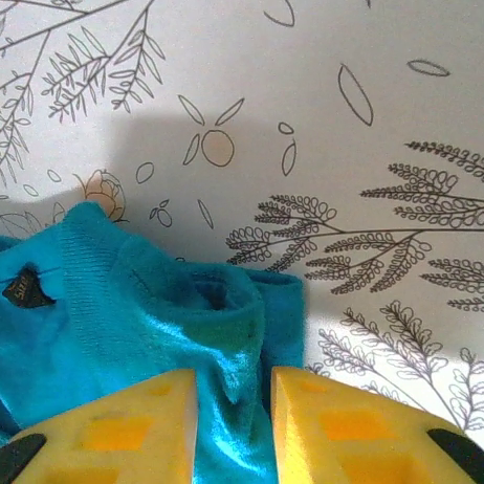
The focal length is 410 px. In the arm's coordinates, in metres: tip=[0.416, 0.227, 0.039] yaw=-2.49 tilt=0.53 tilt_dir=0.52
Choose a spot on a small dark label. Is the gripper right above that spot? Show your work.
Small dark label: at (24, 288)
Going straight down, the gripper lands at: (240, 381)
Offset right in the image ≈ -0.084 m
Offset up in the image ≈ 0.001 m
Image right, in the arm's axes = (cos(yaw), sin(yaw)) = (cos(-2.49), sin(-2.49)) = (-0.795, -0.606)
Image up, in the arm's axes = (-sin(yaw), cos(yaw)) = (0.606, -0.795)
Move = offset right × image right + offset up × image up = -0.084 × (-0.795, -0.606) + 0.001 × (0.606, -0.795) = (0.067, 0.050) m
Goal = tip + move = (0.416, 0.227) + (0.067, 0.050) = (0.483, 0.277) m
Length of the move = √(0.067² + 0.050²) = 0.084 m
Lined up (within 0.02 m)? 0.084 ≥ 0.02, so no
